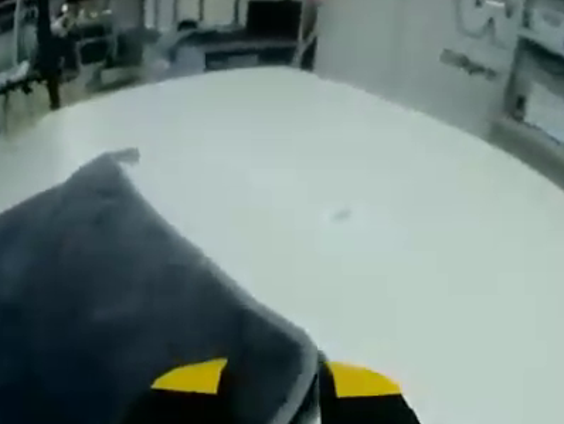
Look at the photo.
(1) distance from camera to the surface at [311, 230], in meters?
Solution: 0.285 meters.
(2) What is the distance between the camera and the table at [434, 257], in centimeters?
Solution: 27.0 centimeters.
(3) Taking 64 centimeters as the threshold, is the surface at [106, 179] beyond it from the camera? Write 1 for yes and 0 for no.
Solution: 0
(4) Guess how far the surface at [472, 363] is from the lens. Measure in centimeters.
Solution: 17.5 centimeters.
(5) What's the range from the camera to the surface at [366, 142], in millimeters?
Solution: 485 millimeters.
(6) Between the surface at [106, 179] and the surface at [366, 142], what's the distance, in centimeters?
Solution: 39.4 centimeters.
